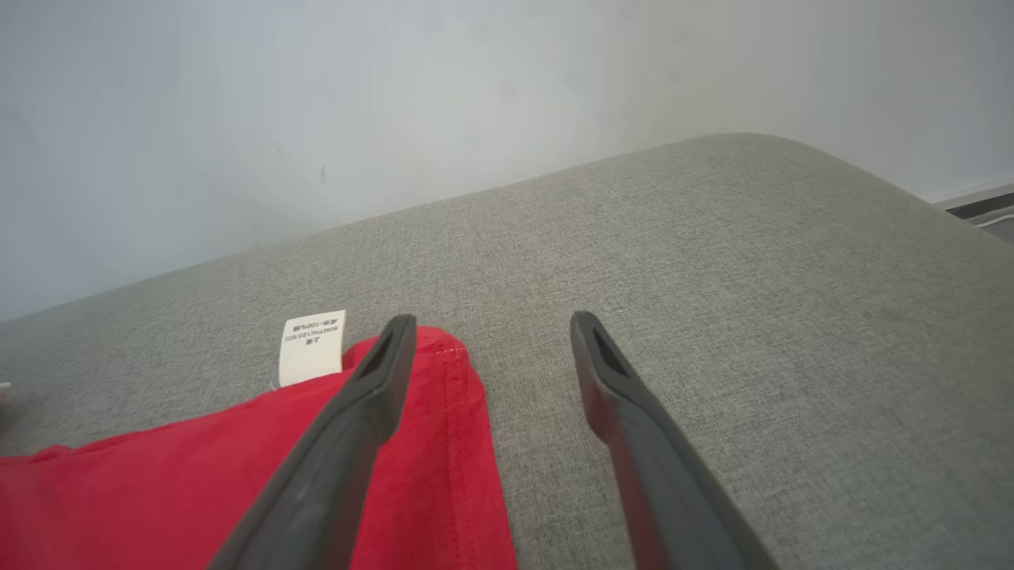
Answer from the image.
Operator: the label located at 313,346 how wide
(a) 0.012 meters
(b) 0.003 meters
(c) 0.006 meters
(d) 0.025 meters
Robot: (d) 0.025 meters
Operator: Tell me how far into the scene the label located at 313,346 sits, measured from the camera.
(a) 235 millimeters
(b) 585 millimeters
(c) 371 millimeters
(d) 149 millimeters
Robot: (d) 149 millimeters
